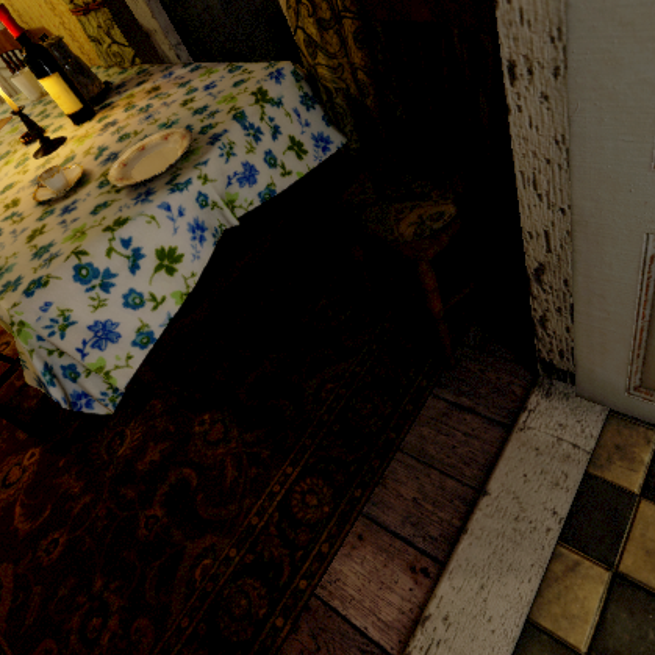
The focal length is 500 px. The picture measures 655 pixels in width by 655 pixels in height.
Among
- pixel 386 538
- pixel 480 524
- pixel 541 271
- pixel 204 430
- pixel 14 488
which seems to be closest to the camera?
pixel 541 271

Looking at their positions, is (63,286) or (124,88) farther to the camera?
(124,88)

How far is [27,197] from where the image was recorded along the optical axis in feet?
6.08

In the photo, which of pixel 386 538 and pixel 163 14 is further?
pixel 163 14

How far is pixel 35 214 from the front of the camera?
68.2 inches

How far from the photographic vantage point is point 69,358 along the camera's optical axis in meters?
1.50

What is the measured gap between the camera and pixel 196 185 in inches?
59.9

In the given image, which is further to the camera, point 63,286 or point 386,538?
point 386,538

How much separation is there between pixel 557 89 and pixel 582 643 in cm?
125

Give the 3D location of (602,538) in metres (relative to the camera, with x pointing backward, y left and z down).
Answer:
(-1.32, -0.73, 0.55)

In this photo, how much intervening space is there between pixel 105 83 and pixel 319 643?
95.3 inches

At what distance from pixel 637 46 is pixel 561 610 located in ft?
4.17

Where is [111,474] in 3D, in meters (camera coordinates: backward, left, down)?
(-2.08, 0.84, 0.57)

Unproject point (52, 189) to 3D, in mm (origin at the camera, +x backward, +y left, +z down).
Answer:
(-1771, 948, -485)

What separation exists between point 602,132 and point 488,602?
1.16 m

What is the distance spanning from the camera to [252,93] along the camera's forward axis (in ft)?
5.70

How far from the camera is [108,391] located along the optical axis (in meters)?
1.58

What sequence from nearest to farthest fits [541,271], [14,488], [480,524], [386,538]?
[541,271]
[480,524]
[386,538]
[14,488]

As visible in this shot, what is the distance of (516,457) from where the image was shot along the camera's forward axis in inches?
59.0

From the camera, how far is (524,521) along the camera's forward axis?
139 cm

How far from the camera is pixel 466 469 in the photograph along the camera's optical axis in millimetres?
1565

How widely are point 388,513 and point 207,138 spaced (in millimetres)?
1332

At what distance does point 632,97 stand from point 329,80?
123 cm
